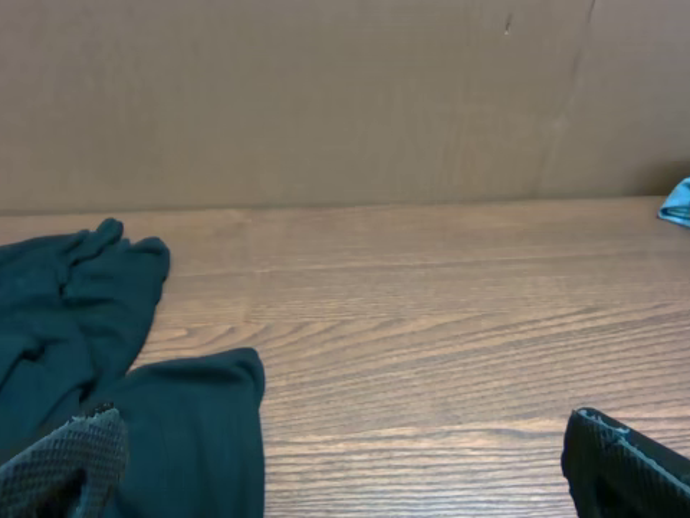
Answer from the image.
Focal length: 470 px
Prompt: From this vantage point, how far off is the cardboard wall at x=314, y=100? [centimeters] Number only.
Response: 54.6

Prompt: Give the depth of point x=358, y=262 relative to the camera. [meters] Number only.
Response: 0.495

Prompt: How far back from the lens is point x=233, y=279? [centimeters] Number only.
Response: 46.3

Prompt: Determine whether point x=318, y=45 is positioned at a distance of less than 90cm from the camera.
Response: Yes

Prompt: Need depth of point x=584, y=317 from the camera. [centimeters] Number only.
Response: 41.4

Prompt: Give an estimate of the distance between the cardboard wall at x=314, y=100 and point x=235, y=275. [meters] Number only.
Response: 0.228

